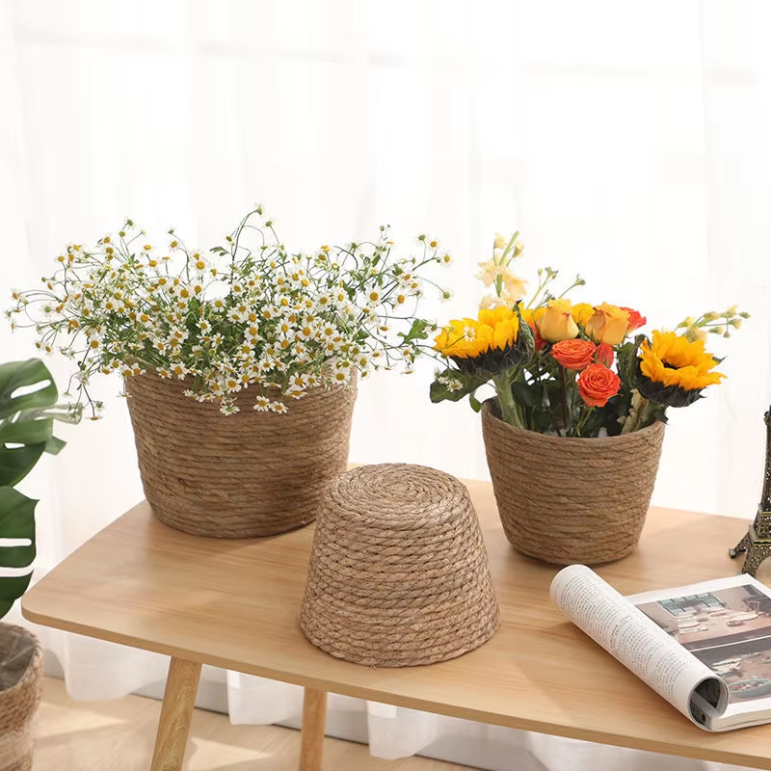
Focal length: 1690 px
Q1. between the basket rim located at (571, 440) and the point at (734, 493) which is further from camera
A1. the point at (734, 493)

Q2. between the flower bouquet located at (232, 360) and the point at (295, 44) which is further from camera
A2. the point at (295, 44)

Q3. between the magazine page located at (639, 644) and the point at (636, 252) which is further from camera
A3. the point at (636, 252)

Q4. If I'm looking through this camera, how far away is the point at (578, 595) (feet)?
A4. 5 feet

